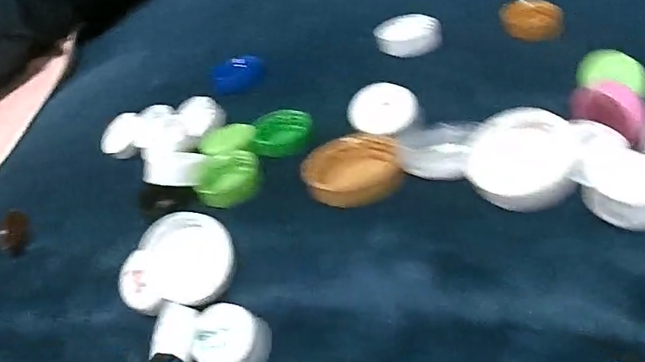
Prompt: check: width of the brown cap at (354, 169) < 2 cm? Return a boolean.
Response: false

